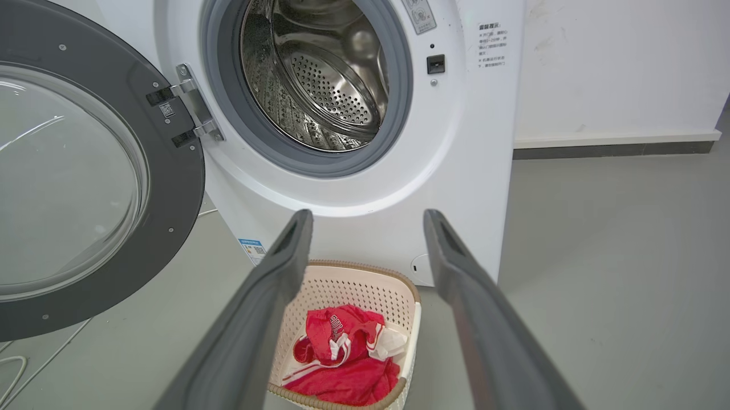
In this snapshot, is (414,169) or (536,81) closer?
(414,169)

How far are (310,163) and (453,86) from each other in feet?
0.920

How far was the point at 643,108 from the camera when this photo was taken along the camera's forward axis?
785mm

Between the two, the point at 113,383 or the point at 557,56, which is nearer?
the point at 113,383

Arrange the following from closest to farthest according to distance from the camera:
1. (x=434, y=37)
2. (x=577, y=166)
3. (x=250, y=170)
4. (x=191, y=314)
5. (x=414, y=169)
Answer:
(x=434, y=37) → (x=414, y=169) → (x=250, y=170) → (x=191, y=314) → (x=577, y=166)

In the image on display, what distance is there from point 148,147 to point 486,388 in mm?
540

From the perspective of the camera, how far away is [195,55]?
45.3 cm

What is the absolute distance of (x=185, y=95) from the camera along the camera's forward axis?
0.477m

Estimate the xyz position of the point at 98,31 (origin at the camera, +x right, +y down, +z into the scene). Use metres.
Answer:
(-0.360, -0.235, 0.367)

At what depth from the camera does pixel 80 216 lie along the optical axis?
39.9cm

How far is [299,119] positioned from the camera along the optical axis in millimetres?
765

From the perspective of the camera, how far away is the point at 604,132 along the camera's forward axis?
855 millimetres

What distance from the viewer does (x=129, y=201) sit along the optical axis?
17.19 inches

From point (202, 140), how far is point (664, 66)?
3.848 feet

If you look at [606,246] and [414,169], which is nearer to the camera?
[414,169]

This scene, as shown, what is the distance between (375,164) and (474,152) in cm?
16.0

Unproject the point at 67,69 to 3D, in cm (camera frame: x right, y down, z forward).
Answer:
(-38.8, -17.6, 35.0)

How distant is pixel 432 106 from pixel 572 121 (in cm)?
74.2

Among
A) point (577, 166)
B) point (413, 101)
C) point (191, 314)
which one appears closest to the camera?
point (413, 101)

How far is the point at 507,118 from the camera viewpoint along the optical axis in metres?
0.357

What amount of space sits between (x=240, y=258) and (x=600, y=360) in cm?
90.0

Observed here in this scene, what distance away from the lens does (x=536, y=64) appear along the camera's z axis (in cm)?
80.4

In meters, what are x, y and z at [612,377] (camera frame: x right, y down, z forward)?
(0.416, 0.291, 0.442)
